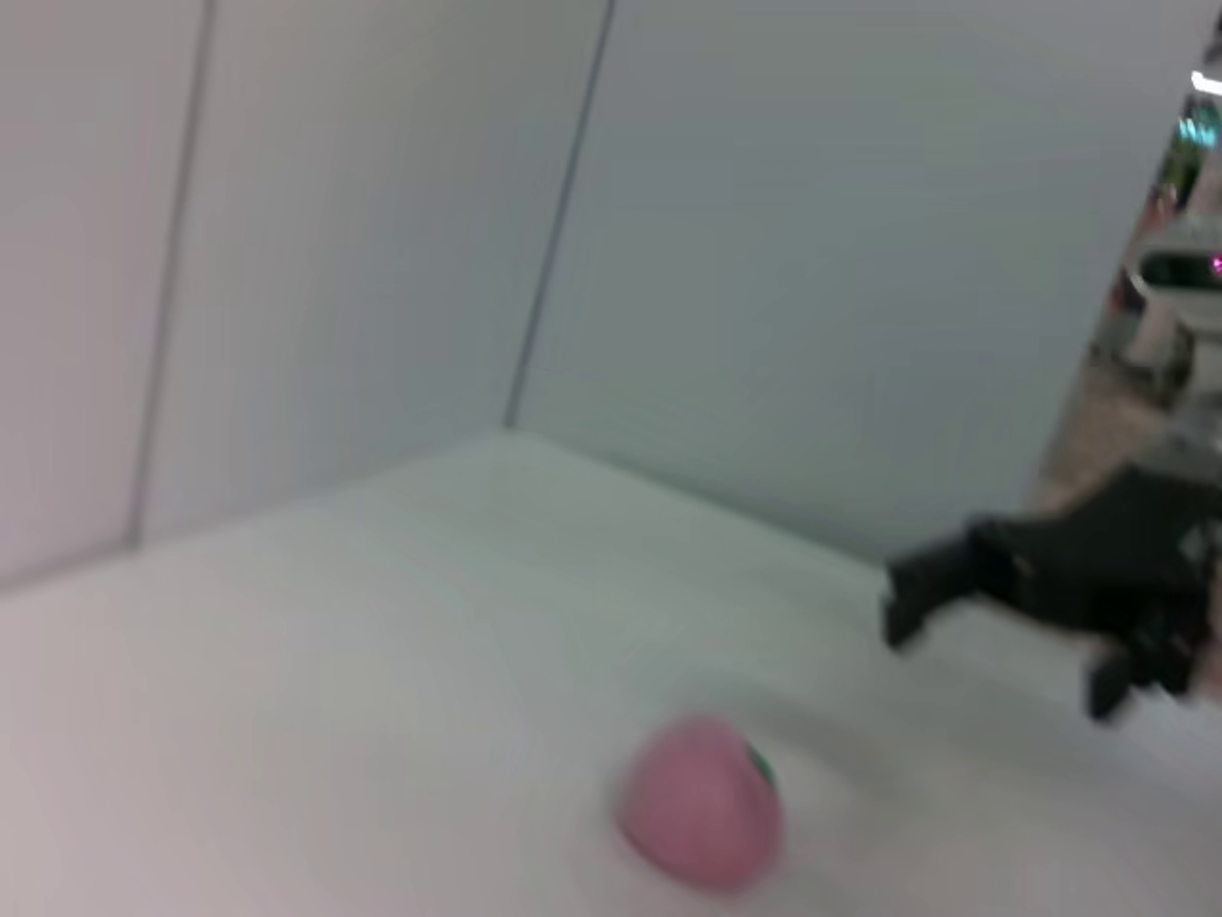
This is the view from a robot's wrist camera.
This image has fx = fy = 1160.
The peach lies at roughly 413 millimetres from the camera.
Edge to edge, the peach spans 60 millimetres.
